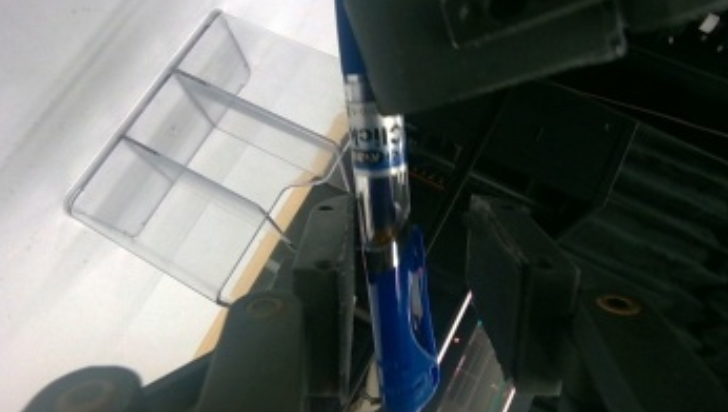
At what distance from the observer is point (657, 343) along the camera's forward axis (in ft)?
0.202

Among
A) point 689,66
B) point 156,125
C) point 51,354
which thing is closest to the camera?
point 156,125

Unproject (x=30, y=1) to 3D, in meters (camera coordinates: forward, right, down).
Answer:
(0.157, -0.113, -0.070)

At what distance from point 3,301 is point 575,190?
1.533 meters

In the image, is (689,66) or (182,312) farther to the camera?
(689,66)

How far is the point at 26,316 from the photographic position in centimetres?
21.7

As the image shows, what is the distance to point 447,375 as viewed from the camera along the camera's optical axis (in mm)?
1607

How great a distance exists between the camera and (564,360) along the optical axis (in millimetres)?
75

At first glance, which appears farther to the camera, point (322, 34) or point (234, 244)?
point (322, 34)

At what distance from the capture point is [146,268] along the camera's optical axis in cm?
28.5

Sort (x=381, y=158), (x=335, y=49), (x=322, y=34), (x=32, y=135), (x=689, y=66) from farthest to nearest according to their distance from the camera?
1. (x=689, y=66)
2. (x=335, y=49)
3. (x=322, y=34)
4. (x=32, y=135)
5. (x=381, y=158)

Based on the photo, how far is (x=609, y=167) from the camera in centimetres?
145.9

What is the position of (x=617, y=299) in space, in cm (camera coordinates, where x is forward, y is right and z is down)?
(7.1, 4.0, 1.5)

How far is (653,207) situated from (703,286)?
0.395 meters

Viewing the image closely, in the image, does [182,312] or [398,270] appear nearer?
[398,270]

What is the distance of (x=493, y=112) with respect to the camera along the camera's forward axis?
4.595ft

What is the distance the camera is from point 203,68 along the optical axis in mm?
226

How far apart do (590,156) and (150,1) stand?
1528 mm

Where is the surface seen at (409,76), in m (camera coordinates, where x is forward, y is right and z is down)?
(0.060, 0.006, -0.017)

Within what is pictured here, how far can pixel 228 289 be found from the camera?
193 millimetres

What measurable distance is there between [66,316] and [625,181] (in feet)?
7.557

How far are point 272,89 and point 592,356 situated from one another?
0.189m

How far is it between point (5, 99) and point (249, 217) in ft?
0.313
